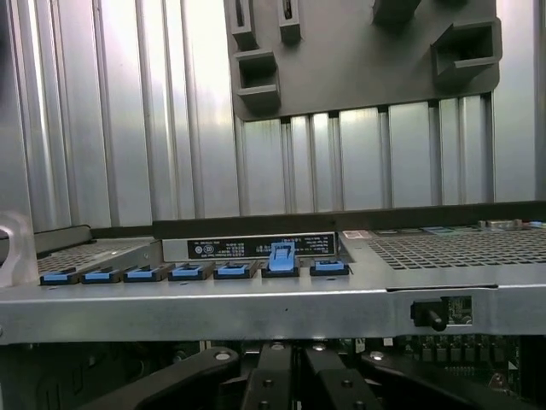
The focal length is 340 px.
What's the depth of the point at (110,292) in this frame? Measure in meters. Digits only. 0.133
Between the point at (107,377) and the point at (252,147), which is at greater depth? point at (252,147)
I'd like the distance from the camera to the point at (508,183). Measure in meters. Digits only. 0.263
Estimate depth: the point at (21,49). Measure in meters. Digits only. 0.301
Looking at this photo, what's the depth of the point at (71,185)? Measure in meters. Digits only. 0.304
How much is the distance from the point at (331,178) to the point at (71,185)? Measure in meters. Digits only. 0.234
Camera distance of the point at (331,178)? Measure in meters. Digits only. 0.280
